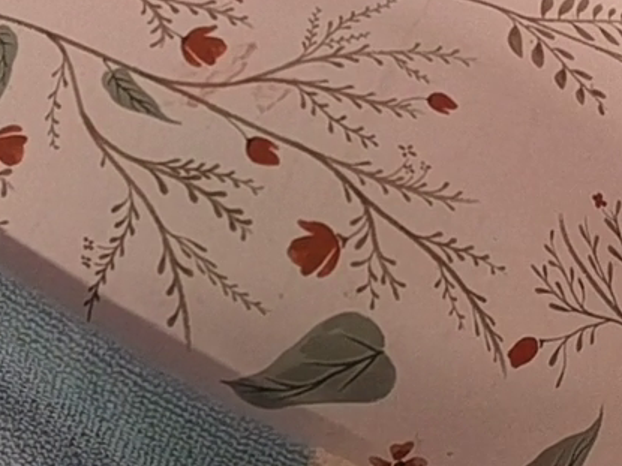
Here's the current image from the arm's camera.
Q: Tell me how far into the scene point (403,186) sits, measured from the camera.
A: approx. 112 millimeters
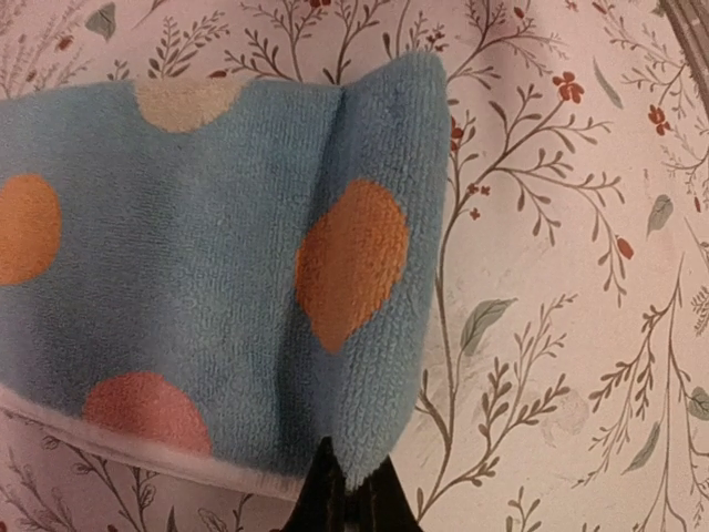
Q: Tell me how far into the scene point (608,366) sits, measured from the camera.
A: approx. 123 millimeters
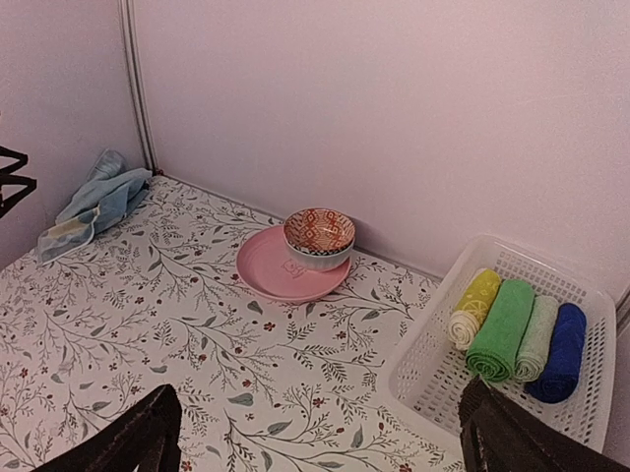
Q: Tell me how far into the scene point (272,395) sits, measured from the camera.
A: approx. 392 millimeters
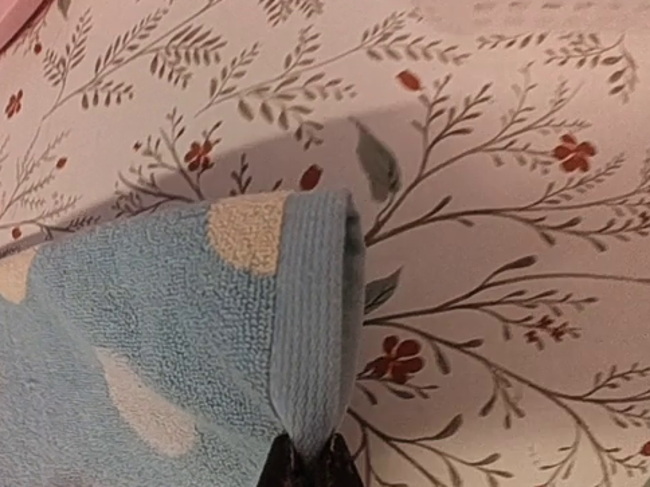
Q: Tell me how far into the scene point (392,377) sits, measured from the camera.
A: approx. 141 millimeters
